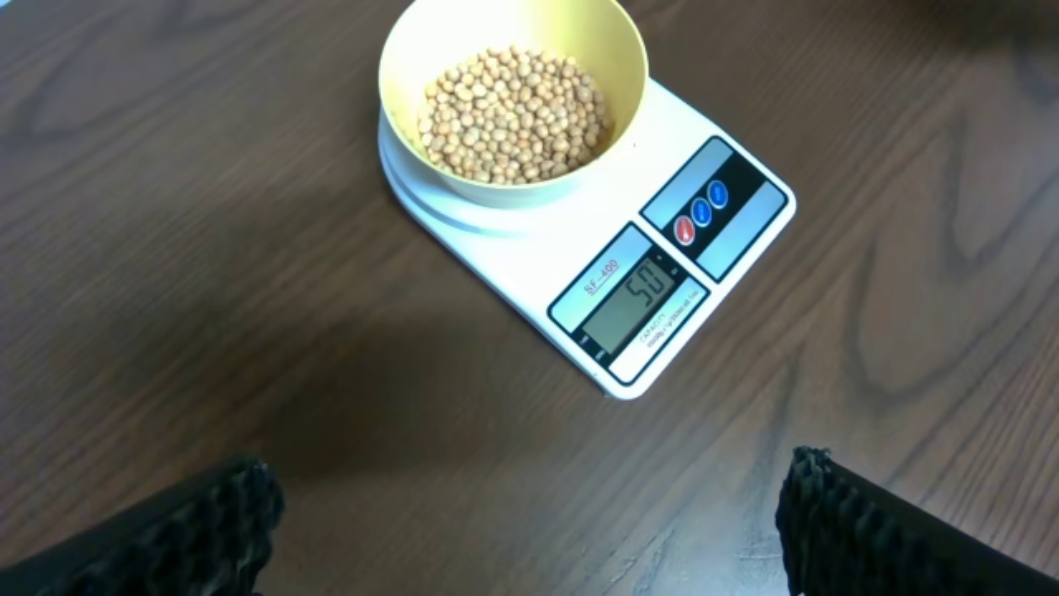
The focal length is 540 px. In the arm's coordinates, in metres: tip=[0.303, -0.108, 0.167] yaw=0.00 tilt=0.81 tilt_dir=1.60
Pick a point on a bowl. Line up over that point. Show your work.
Bowl: pixel (447, 30)
Where the gripper would land: (537, 495)
Gap right in the image ≈ -0.046 m
Gap up in the image ≈ 0.216 m
Image right, in the arm's axes = (cos(yaw), sin(yaw)) = (cos(0.00), sin(0.00)) = (1.000, 0.000)
Image up, in the arm's axes = (-sin(yaw), cos(yaw)) = (0.000, 1.000)
Move = gap right · image right + gap up · image up = -0.046 · (1.000, 0.000) + 0.216 · (0.000, 1.000) = (-0.046, 0.216) m
Goal = tip + move = (0.303, -0.108) + (-0.046, 0.216) = (0.257, 0.108) m
Distance to move = √((-0.046)² + 0.216²) = 0.221 m
Lined up before moving (within 0.02 m)? 0.221 ≥ 0.02, so no
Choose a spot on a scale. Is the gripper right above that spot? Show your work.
Scale: pixel (616, 264)
Where the gripper would land: (537, 495)
Gap right in the image ≈ 0.039 m
Gap up in the image ≈ 0.110 m
Image right, in the arm's axes = (cos(yaw), sin(yaw)) = (cos(0.00), sin(0.00)) = (1.000, 0.000)
Image up, in the arm's axes = (-sin(yaw), cos(yaw)) = (0.000, 1.000)
Move = gap right · image right + gap up · image up = 0.039 · (1.000, 0.000) + 0.110 · (0.000, 1.000) = (0.039, 0.110) m
Goal = tip + move = (0.303, -0.108) + (0.039, 0.110) = (0.342, 0.002) m
Distance to move = √(0.039² + 0.110²) = 0.117 m
Lined up (within 0.02 m)? 0.117 ≥ 0.02, so no
